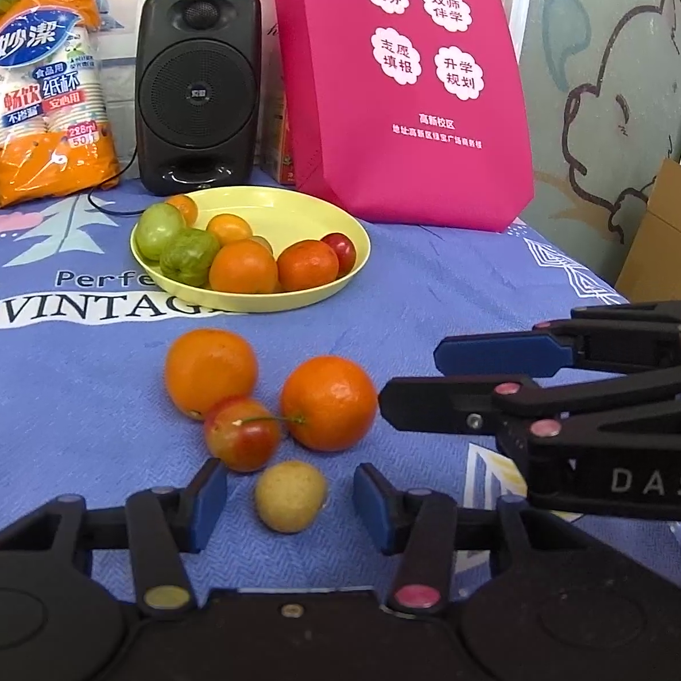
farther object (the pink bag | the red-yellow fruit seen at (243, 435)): pink bag
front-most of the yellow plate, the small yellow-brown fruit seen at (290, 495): small yellow-brown fruit
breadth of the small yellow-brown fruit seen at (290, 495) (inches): 1.0
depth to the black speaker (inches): 13.9
